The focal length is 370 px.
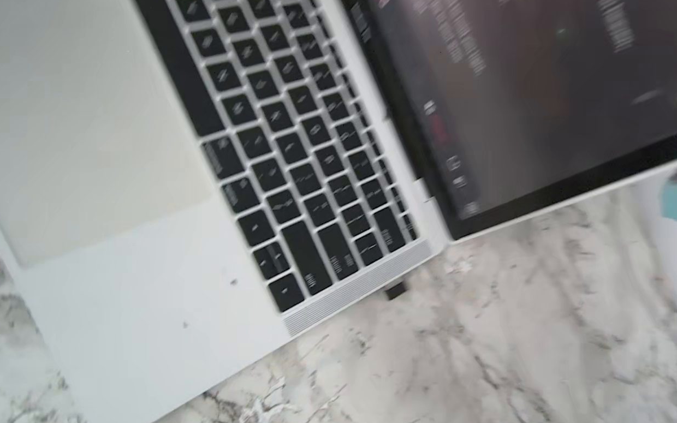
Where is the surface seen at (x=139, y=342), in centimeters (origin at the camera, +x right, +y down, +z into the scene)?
(-9.5, 6.1, 19.2)

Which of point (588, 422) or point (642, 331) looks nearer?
point (588, 422)

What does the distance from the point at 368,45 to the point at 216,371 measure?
0.208 metres

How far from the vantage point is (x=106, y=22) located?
22.0 centimetres

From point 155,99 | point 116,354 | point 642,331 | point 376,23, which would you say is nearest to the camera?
point 116,354

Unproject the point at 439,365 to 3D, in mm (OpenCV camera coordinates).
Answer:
(71, 100, 238)

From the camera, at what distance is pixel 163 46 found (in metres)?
0.225

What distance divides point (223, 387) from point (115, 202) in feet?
0.339

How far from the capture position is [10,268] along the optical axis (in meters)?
0.191

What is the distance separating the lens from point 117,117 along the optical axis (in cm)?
21.2

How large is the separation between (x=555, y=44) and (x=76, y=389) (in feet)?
0.875

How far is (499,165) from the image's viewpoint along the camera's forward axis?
20.4 cm

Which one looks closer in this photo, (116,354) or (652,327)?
(116,354)

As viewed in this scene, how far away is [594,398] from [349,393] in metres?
0.218

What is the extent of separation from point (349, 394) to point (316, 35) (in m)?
0.213

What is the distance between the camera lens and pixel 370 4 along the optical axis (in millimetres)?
243

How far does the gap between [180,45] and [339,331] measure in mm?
175

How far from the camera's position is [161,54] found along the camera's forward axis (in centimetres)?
22.4

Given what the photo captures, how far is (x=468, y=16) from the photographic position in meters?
0.195

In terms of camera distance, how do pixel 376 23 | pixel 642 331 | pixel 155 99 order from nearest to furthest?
pixel 155 99 < pixel 376 23 < pixel 642 331

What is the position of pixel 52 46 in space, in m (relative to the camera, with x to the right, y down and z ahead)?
(-0.135, -0.073, 0.211)

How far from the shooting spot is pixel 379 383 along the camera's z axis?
22.5 cm

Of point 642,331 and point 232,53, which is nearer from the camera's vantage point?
point 232,53
